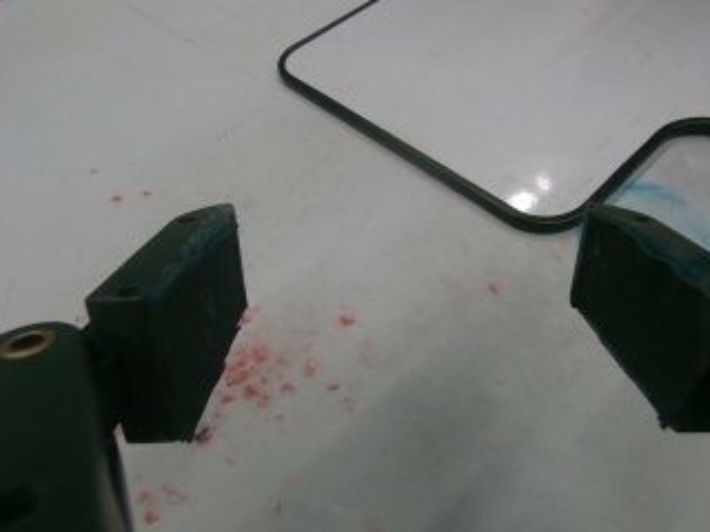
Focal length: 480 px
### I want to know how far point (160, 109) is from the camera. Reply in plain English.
The camera is 0.225 meters from point (160, 109).

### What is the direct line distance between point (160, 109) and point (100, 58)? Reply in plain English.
About 0.069 meters.

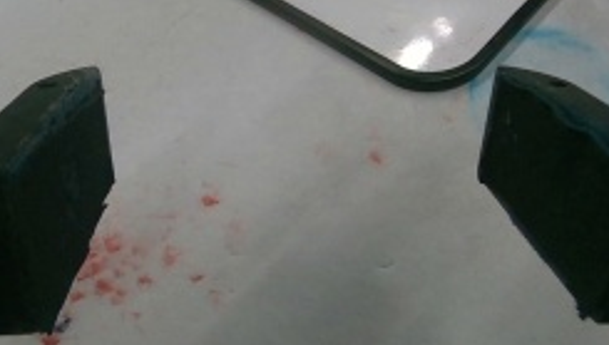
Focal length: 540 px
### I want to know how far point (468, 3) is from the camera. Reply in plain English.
The camera is 0.168 meters from point (468, 3).

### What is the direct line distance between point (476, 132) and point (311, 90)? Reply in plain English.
About 0.047 meters.

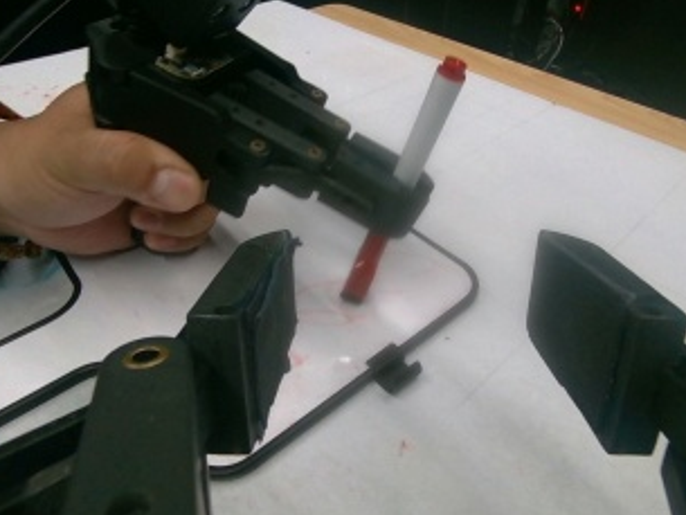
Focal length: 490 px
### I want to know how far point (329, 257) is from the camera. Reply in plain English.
The camera is 0.264 meters from point (329, 257).

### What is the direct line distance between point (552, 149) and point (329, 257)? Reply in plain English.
About 0.197 meters.

